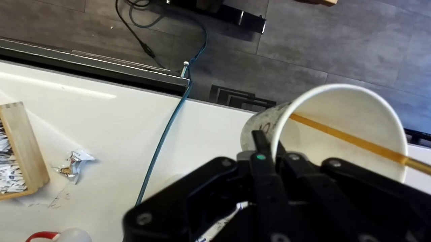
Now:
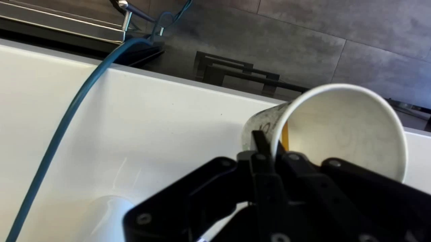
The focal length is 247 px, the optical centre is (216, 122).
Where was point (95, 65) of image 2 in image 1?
[178, 99]
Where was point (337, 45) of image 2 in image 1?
[321, 77]
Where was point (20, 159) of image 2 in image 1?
[132, 152]
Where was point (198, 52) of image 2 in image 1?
[212, 85]
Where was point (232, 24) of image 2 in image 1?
[237, 63]
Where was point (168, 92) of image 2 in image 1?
[215, 112]
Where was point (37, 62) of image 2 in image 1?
[149, 97]
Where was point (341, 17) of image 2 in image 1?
[323, 56]
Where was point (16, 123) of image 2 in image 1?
[133, 131]
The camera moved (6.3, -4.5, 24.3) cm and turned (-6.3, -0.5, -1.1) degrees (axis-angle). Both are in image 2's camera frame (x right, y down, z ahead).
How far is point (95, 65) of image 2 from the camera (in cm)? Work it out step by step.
In image 1: (178, 99)
Lens distortion: small
With the camera's turn undone = (178, 99) rotated by (6.3, 0.5, 1.1) degrees = (180, 71)
Shift in x = 180 - 95 = 85 px
Pixels from centre = 180 - 216 = -36 px
Depth = (focal length * move right - pixels from centre * move ahead) / shift = (247 * 6.3 - (-36) * 24.3) / 85 = (1556.1 - (-874.8)) / 85 = 2430.9 / 85 = 28.6 cm
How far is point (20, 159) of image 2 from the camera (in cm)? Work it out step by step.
In image 1: (132, 152)
Lens distortion: small
With the camera's turn undone = (132, 152) rotated by (6.3, 0.5, 1.1) degrees = (135, 123)
Shift in x = 135 - 20 = 115 px
Pixels from centre = 135 - 216 = -81 px
Depth = (focal length * move right - pixels from centre * move ahead) / shift = (247 * 6.3 - (-81) * 24.3) / 115 = (1556.1 - (-1968.3)) / 115 = 3524.4 / 115 = 30.6 cm
